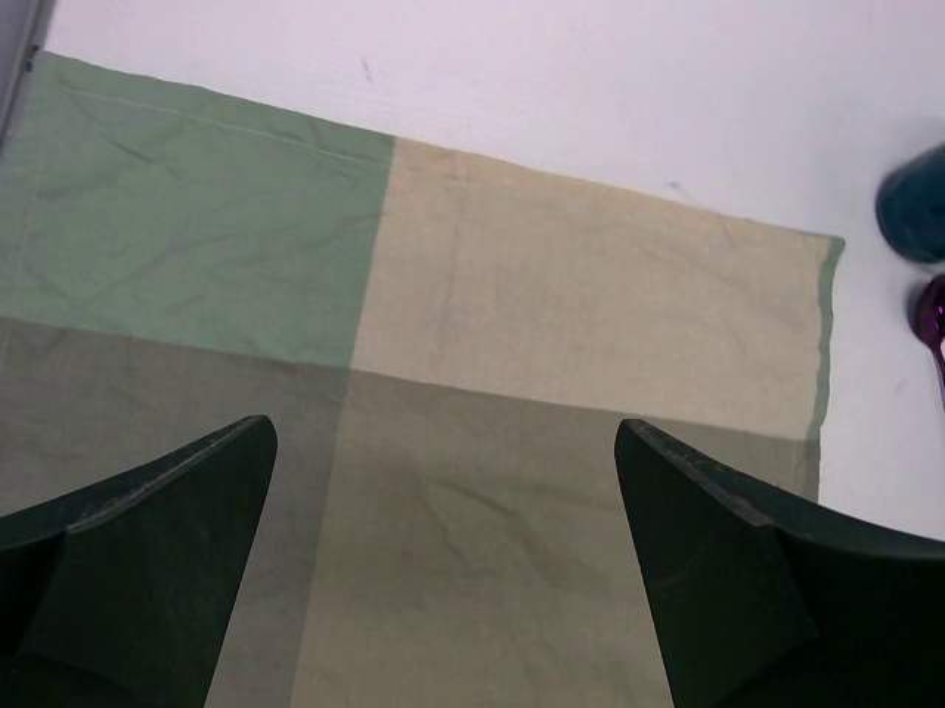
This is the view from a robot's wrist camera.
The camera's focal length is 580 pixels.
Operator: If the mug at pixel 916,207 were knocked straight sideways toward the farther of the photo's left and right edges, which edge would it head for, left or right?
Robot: left
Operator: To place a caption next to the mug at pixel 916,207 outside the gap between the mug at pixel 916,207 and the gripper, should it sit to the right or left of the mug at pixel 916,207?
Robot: right
